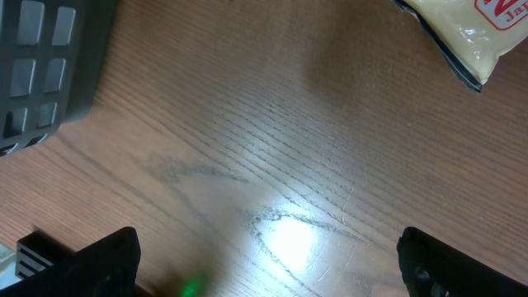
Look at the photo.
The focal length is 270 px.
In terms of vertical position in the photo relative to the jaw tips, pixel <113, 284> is further down.
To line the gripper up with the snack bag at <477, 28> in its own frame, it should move 0.104 m right and 0.068 m up.
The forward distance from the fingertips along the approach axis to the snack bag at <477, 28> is 0.072 m.
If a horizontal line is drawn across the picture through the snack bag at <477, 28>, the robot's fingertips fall below it.
